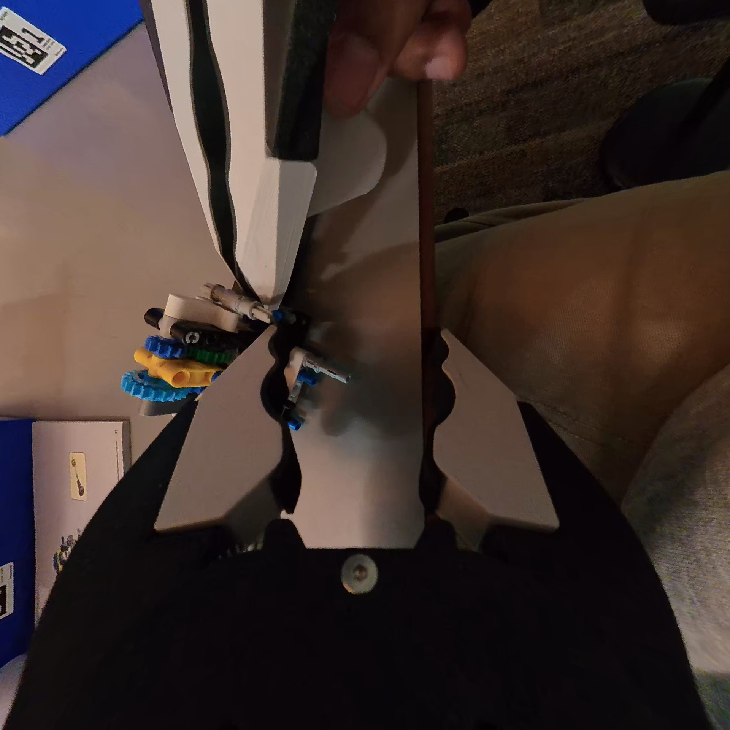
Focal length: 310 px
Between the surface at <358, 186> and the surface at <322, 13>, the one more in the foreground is the surface at <322, 13>.
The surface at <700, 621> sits 3.4 in from the camera.
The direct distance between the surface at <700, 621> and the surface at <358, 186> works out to 6.8 in.
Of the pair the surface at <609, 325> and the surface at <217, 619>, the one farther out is the surface at <609, 325>.
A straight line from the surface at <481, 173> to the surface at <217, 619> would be 37.7 in long.
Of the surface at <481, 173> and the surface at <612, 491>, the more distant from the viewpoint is the surface at <481, 173>.
